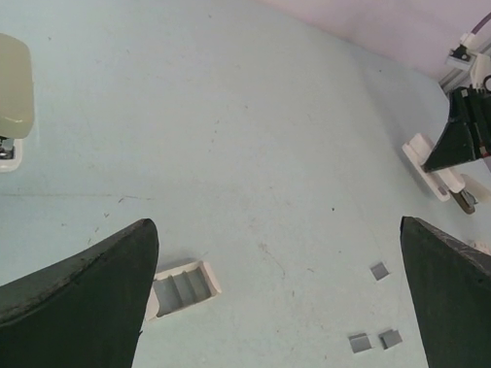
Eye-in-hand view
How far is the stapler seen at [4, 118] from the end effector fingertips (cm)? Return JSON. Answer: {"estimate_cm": 22.2}
